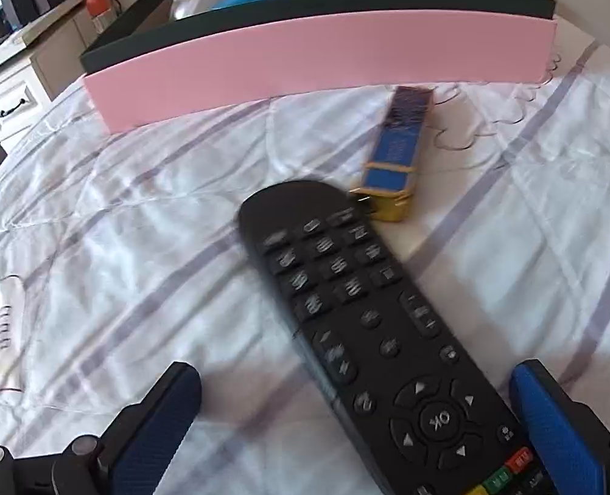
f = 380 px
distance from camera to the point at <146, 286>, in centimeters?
I'd estimate 13.7 cm.
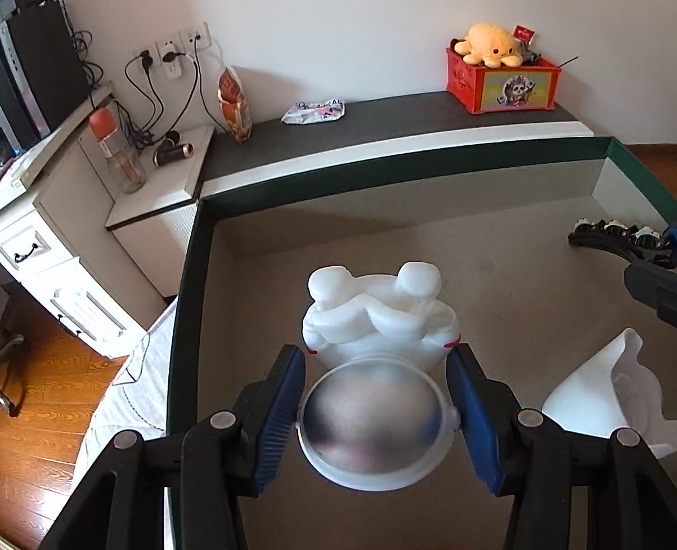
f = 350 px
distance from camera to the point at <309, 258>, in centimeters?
I'd estimate 21.5 cm.
